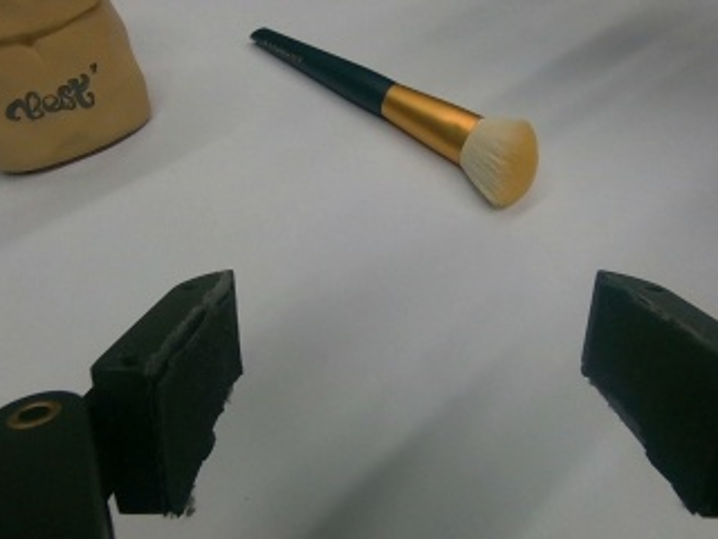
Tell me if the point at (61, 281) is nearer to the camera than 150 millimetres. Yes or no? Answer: no
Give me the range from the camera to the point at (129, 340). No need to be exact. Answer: approximately 73 millimetres
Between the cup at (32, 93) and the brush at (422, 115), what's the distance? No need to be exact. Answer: approximately 160 millimetres
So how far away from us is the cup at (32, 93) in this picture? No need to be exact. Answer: approximately 192 millimetres
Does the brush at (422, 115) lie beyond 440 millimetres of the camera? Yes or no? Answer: no
